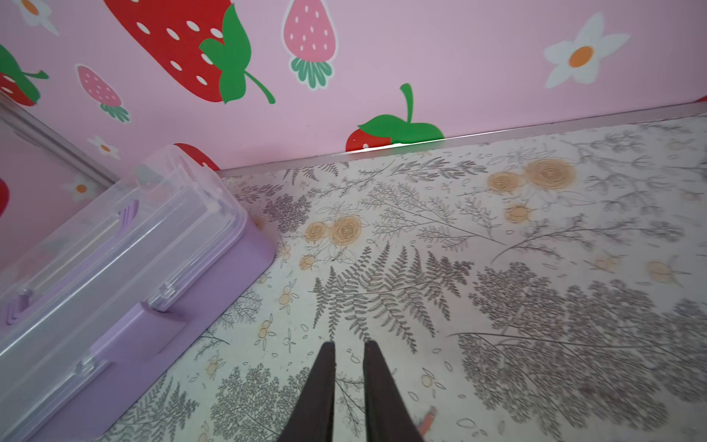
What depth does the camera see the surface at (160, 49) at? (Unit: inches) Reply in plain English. The surface at (160, 49) appears at a camera distance of 13.6 in.
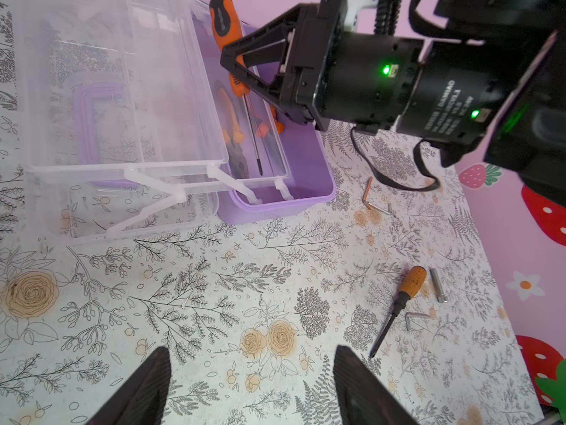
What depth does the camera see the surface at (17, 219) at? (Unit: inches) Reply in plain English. The surface at (17, 219) appears at a camera distance of 7.7 in.
